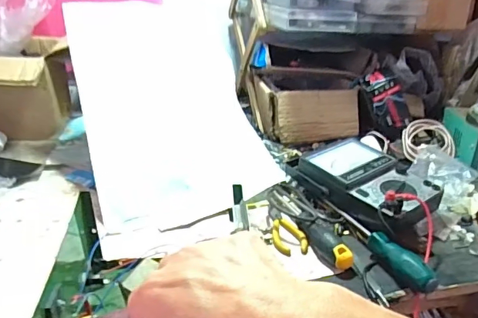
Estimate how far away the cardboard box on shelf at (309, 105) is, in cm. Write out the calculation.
Endpoints: (249, 103), (358, 103)
Actual span: about 19.2 cm
Span in the image = 358 - 249 = 109 px
Focal length: about 460 px
Depth = focal length * actual span / span in the image = 460 * 19.2 / 109 = 81.0 cm
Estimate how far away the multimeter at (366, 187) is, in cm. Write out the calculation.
Endpoints: (312, 151), (422, 220)
Actual span: about 17.4 cm
Span in the image = sqrt((422 - 312)^2 + (220 - 151)^2) = 130 px
Depth = focal length * actual span / span in the image = 460 * 17.4 / 130 = 61.6 cm
